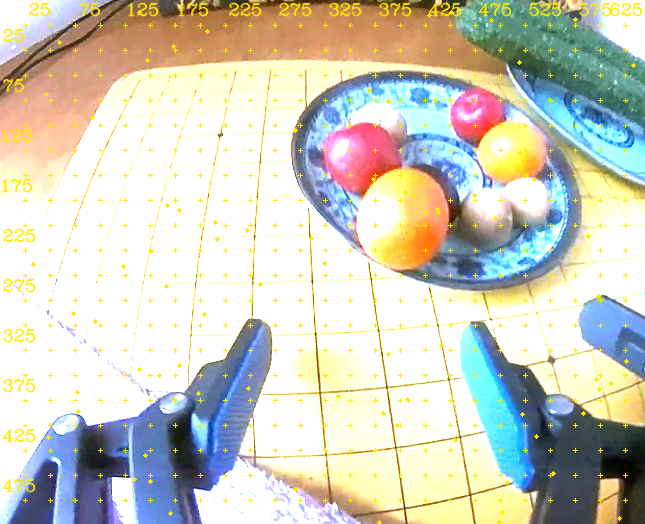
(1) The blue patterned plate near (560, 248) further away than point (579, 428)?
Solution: Yes
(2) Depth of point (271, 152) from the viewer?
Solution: 191 mm
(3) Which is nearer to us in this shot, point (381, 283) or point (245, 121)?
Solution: Point (381, 283)
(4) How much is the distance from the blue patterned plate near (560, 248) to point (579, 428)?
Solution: 109 mm
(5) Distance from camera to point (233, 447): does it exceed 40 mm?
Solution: Yes
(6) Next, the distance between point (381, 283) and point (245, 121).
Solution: 120 mm
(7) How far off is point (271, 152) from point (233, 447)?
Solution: 148 mm
